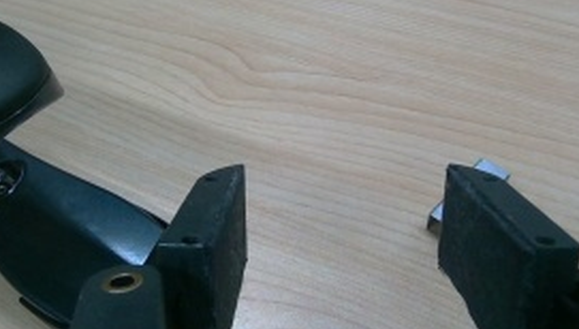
point-to-point distance the spot at <498, 295>–the spot at <419, 107> (cm) ... 14.8
the spot at <103, 261> depth estimate (cm) ... 16.3
the spot at <146, 22> range from camera (cm) ... 29.5
closer to viewer the spot at <116, 240> vs the spot at <135, 18> ... spot at <116, 240>
closest between the spot at <498, 295> and the spot at <419, 107> ... spot at <498, 295>
